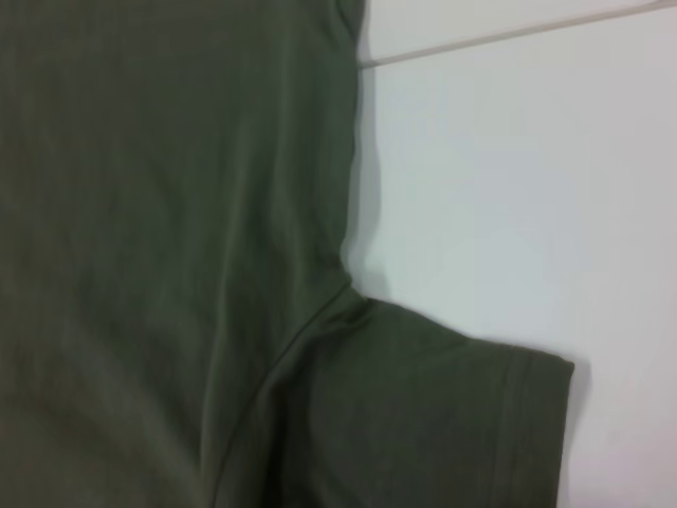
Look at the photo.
Need depth of the point at [633, 403] from the camera.
[1] 13.4 cm
[2] 8.5 cm
[3] 21.3 cm

3

Compute the depth difference, the point at [165, 274] minus the point at [470, 431].
[1] 11.3 cm
[2] 6.4 cm

2

Guess how far the point at [335, 206] is from the lens.
[1] 7.5 cm
[2] 11.6 cm
[3] 17.9 cm
[4] 27.6 cm

4

How far is the point at [389, 215] located from the point at [335, 206]?

2.4 cm

How far from the camera would you say the point at [389, 215] is?
[1] 15.7 cm
[2] 26.9 cm

2

Can you tell how far the point at [431, 218] is from the camera?
[1] 10.8 cm
[2] 16.9 cm
[3] 26.3 cm

3

The point at [212, 331] is less than 40 cm from camera, true?
[1] No
[2] Yes

2

Based on this photo, what's the distance between the point at [431, 218] and the point at [165, 274]?
[1] 11.9 cm
[2] 5.9 cm

1

